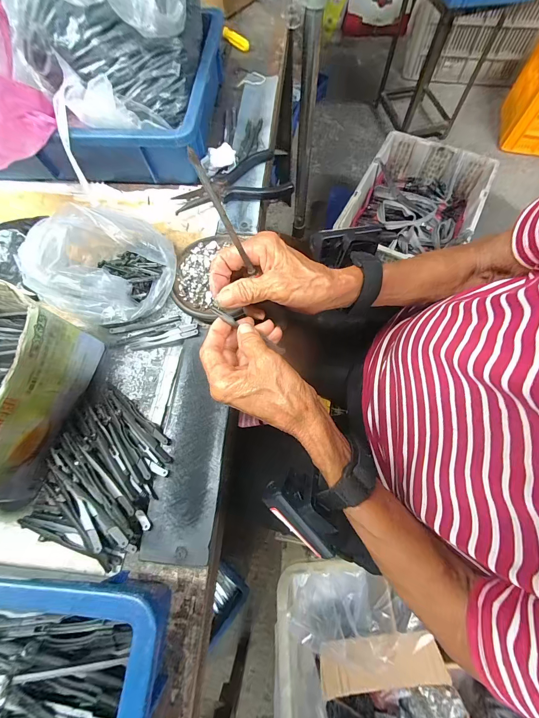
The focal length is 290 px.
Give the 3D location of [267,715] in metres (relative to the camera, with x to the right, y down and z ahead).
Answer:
(-0.005, 0.802, 0.662)

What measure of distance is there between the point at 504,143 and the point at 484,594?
1742 millimetres

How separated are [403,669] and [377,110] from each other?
1.97 m

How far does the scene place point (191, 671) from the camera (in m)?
0.23

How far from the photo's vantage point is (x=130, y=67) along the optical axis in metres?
0.35

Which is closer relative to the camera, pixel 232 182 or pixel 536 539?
pixel 536 539

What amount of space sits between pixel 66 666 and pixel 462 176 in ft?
4.42

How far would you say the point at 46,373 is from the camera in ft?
0.81

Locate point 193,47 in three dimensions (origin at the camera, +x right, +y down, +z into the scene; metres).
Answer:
(-0.100, -0.408, 0.377)

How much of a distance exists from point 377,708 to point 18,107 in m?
1.05

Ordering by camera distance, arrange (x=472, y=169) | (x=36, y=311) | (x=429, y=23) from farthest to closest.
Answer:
(x=429, y=23) → (x=472, y=169) → (x=36, y=311)

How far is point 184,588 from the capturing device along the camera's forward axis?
245 millimetres

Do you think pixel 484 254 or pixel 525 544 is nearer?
pixel 525 544

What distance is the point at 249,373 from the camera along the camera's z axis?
225mm

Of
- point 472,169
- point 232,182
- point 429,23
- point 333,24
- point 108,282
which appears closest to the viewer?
point 108,282

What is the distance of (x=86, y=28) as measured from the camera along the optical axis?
0.32 m

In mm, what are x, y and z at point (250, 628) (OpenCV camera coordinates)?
(-47, 670, 731)

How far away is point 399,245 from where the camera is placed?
916 mm

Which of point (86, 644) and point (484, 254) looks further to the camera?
point (484, 254)

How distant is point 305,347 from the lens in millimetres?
427

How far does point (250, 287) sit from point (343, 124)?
5.404 feet

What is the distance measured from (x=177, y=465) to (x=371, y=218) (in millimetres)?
1032

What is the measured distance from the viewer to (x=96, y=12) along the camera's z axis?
316 mm
